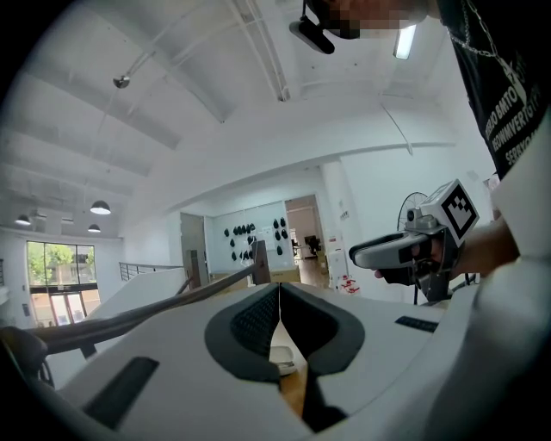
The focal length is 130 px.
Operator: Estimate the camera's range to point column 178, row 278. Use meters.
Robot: 1.76 m.
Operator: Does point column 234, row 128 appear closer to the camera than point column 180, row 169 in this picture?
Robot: Yes.
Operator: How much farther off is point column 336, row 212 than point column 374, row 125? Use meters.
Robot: 1.23 m.
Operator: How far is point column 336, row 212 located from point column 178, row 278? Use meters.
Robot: 3.12 m.
